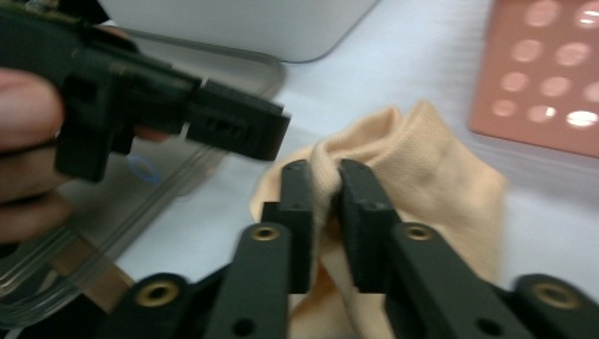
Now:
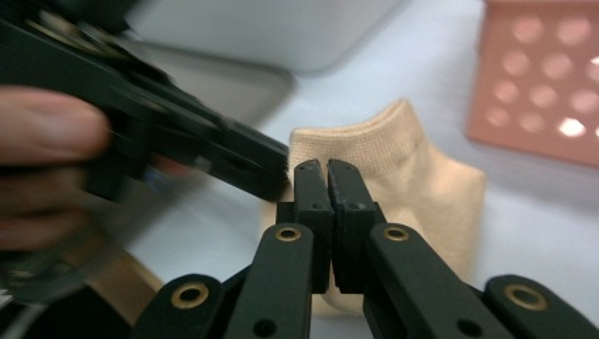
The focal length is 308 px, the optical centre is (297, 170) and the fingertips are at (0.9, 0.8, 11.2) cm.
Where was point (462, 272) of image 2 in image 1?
[485, 272]
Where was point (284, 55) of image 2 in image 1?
[273, 44]
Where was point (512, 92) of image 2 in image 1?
[521, 84]
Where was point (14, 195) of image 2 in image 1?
out of view
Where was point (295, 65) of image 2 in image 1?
[285, 54]
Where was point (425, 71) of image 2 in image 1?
[424, 57]
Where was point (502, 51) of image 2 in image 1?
[512, 40]
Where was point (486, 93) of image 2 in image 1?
[493, 85]
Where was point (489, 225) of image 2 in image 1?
[509, 225]
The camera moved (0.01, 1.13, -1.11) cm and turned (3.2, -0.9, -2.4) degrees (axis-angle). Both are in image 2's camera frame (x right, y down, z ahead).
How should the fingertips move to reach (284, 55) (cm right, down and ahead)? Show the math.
Same point in image 1: (273, 44)
Lens distortion: small
Corrected for the turn = (273, 44) rotated by (-3.2, 0.9, 2.4) degrees = (283, 63)
Shift in y = 63 − 55 = 8 px, too small to triangulate
Depth by eye ≈ 26.6 cm
Right of the camera = (x − centre x) × depth / focal length = (284 − 297) × 26.6 / 308 = -1.1 cm
Down from the camera = (y − centre y) × depth / focal length = (55 − 170) × 26.6 / 308 = -9.9 cm
From the fingertips = (right, down, depth) − fingertips = (-1.1, -9.9, 26.6) − (0.9, 0.8, 11.2) = (-2.0, -10.7, 15.4) cm
Between the fingers? no
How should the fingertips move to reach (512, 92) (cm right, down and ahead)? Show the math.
Same point in image 1: (521, 84)
Lens distortion: small
Corrected for the turn = (521, 84) rotated by (-3.2, 0.9, 2.4) degrees = (529, 111)
Shift in y = 111 − 92 = 19 px
Pixels from centre = 111 − 170 = -59 px
Depth = (focal length × move down − pixels from centre × move ahead) / shift = (308 × 1.13 − (-59) × (-1.11)) / 19 = (348.04 − 65.49) / 19 = 282.55 / 19 = 14.9 cm
Right of the camera = (x − centre x) × depth / focal length = (512 − 297) × 14.9 / 308 = 10.4 cm
Down from the camera = (y − centre y) × depth / focal length = (92 − 170) × 14.9 / 308 = -3.8 cm
From the fingertips = (right, down, depth) − fingertips = (10.4, -3.8, 14.9) − (0.9, 0.8, 11.2) = (9.5, -4.6, 3.7) cm
Between the fingers? no
